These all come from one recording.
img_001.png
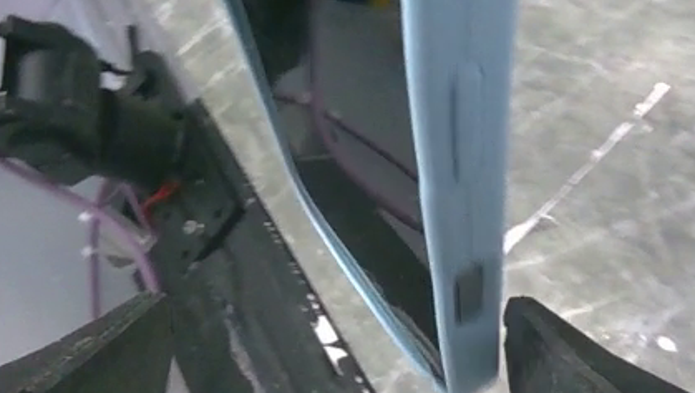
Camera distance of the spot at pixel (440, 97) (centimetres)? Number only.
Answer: 8
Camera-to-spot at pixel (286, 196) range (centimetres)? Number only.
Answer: 47
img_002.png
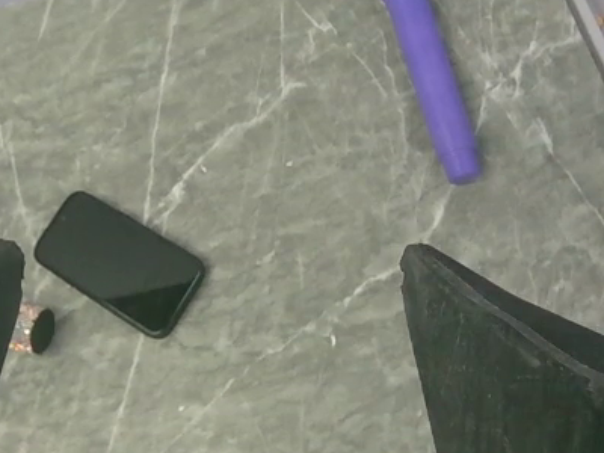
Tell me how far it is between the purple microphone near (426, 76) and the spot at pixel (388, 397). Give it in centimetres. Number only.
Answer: 25
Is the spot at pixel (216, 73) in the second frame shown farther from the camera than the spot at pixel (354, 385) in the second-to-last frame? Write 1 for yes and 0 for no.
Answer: 1
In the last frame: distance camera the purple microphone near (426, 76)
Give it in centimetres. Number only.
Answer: 54
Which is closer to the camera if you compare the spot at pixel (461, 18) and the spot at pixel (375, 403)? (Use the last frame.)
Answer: spot at pixel (375, 403)
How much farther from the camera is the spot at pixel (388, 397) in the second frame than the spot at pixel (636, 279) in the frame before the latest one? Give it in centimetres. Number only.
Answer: 19
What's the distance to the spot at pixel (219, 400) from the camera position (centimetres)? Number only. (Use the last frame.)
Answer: 51
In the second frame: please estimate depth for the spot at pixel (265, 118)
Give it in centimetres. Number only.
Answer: 58
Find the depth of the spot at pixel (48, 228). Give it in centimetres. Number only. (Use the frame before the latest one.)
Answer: 65
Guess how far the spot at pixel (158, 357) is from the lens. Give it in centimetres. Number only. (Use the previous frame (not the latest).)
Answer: 14
